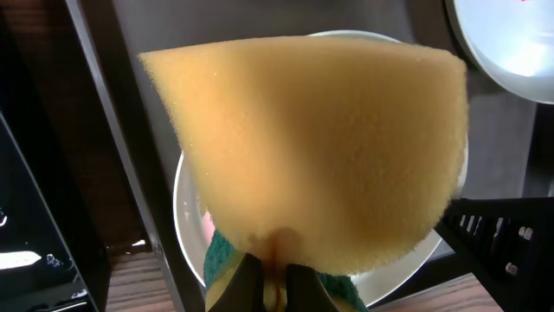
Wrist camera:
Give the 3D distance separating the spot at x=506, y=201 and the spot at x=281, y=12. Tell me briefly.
Straight line: 0.163 m.
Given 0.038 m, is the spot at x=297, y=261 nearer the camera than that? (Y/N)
N
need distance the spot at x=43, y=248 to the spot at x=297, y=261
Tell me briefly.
My estimate is 0.150 m.
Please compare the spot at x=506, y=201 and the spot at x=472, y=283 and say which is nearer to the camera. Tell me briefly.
The nearer one is the spot at x=506, y=201.
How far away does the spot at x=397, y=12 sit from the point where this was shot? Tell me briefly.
Maybe 0.163 m.
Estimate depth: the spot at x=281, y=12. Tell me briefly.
Somewhere near 0.149 m.
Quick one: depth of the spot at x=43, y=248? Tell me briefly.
Somewhere near 0.149 m.
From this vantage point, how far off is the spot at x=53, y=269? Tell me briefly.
The camera is 0.154 m from the spot at x=53, y=269.
